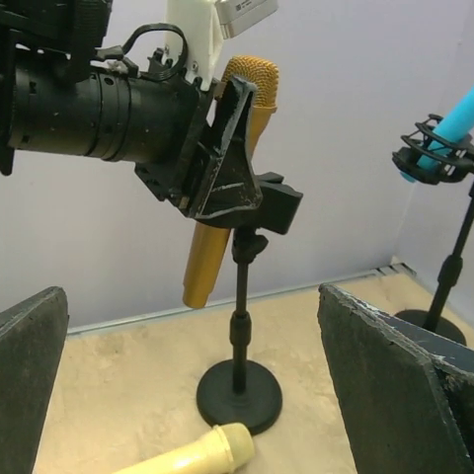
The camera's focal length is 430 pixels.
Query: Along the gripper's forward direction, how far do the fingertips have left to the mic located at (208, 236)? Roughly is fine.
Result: Estimated 19 centimeters.
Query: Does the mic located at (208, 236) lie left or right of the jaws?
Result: Hmm, right.
